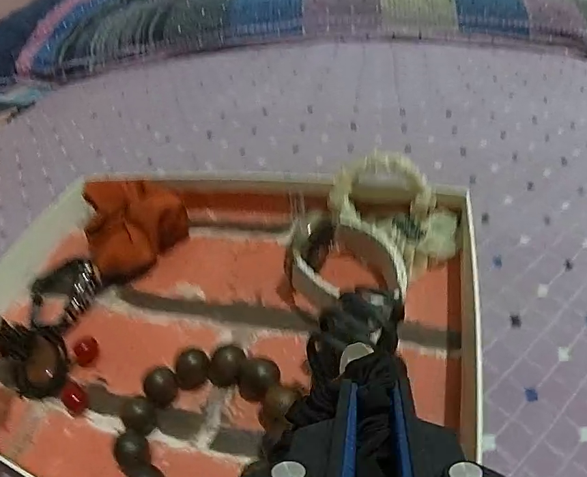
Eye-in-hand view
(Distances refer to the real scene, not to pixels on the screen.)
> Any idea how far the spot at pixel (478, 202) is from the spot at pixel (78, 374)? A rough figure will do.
31 cm
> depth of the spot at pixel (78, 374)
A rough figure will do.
22 cm
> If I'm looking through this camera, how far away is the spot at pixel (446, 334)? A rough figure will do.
21 cm
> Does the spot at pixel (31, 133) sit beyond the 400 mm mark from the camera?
Yes
